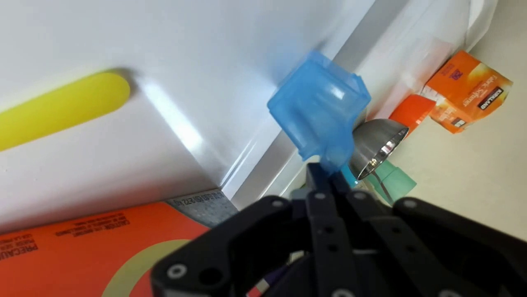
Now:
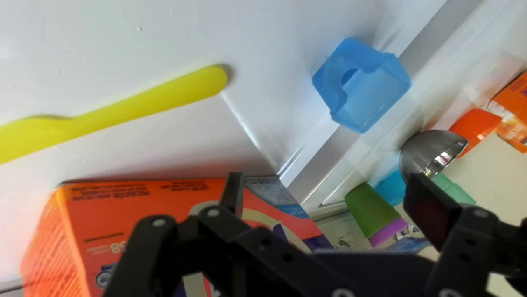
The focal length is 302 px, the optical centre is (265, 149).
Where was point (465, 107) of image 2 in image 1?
[403, 94]
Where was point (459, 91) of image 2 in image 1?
[398, 79]
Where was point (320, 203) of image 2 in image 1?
hidden
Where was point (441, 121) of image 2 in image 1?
[382, 110]
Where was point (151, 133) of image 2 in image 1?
[27, 169]
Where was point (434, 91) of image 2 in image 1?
[375, 81]
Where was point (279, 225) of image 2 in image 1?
hidden
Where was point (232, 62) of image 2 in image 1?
[134, 65]
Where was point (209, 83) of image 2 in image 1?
[104, 95]
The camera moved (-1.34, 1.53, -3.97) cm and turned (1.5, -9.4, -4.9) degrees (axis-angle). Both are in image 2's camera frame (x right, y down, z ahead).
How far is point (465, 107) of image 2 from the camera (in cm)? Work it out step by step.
In image 1: (403, 94)
Lens distortion: small
Corrected for the turn = (403, 94) rotated by (-1.5, 9.4, 4.9) degrees = (472, 113)
Parallax in x = 472 - 465 = 7 px, too small to triangulate
Estimated depth ~ 57.9 cm
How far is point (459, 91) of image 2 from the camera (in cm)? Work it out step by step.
In image 1: (398, 79)
Lens distortion: small
Corrected for the turn = (398, 79) rotated by (-1.5, 9.4, 4.9) degrees = (467, 96)
Parallax in x = 467 - 459 = 8 px, too small to triangulate
Estimated depth ~ 49.4 cm
